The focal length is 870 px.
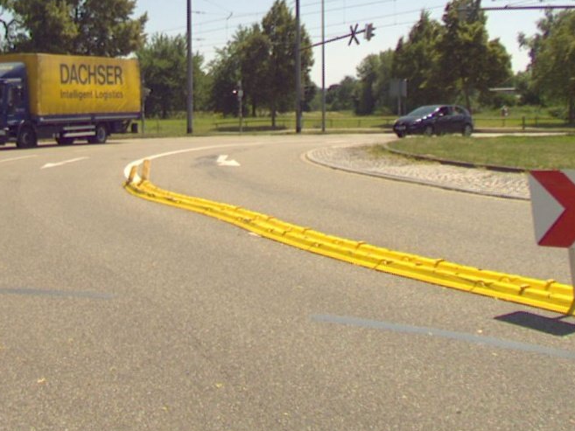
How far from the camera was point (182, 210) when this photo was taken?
420 inches

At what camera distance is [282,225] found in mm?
9532

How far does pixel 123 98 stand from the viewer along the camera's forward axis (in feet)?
119

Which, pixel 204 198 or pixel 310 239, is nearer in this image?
pixel 310 239

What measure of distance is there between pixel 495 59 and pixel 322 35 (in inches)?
487

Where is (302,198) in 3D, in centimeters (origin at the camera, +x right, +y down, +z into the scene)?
(18, -23, 1206)

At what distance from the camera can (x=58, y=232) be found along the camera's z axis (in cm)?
892

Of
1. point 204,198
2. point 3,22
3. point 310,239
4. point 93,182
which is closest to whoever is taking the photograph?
point 310,239

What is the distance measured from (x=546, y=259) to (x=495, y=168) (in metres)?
7.92

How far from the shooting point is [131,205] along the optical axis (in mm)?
11158

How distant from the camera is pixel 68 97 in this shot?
33128 millimetres

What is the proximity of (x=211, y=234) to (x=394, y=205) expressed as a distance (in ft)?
10.9

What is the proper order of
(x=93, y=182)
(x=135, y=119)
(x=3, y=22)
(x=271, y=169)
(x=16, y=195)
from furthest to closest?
(x=3, y=22), (x=135, y=119), (x=271, y=169), (x=93, y=182), (x=16, y=195)

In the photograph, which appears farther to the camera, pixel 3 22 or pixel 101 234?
pixel 3 22

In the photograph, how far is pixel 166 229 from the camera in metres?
9.17

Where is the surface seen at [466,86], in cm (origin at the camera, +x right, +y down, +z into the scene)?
(1331, -963, 6999)

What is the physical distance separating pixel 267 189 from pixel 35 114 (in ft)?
69.0

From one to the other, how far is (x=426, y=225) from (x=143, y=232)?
2932 mm

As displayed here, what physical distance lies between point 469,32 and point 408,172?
4873 cm

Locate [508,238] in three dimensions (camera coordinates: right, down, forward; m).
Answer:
(1.95, 0.18, 8.62)

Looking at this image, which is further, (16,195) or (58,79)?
(58,79)

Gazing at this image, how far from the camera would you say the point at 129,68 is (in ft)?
121

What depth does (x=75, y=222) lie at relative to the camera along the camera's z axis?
961cm
